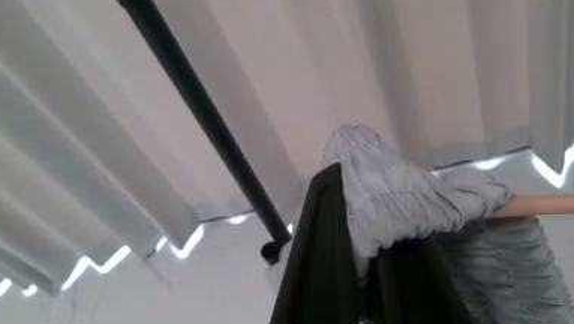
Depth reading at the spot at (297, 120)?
about 1.41 metres
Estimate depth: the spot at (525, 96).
about 1.31 metres
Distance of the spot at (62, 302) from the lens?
about 1.75 metres
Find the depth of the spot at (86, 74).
about 1.33 metres
